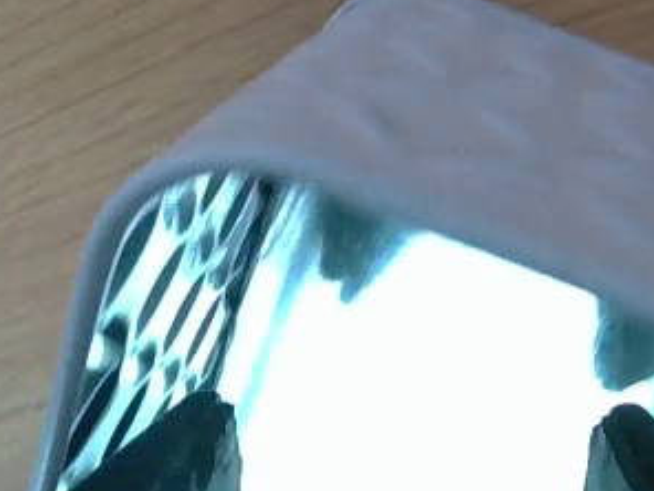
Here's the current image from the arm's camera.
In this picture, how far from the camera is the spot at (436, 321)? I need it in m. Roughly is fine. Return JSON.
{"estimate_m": 0.11}
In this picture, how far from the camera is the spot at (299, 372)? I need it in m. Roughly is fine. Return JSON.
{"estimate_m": 0.12}
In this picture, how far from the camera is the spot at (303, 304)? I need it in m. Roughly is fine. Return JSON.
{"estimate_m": 0.11}
